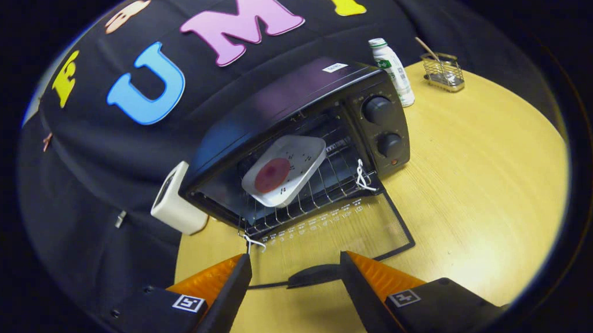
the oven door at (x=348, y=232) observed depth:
26.8 centimeters
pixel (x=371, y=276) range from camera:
9.2 centimeters
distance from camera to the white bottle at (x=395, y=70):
31.8 centimeters
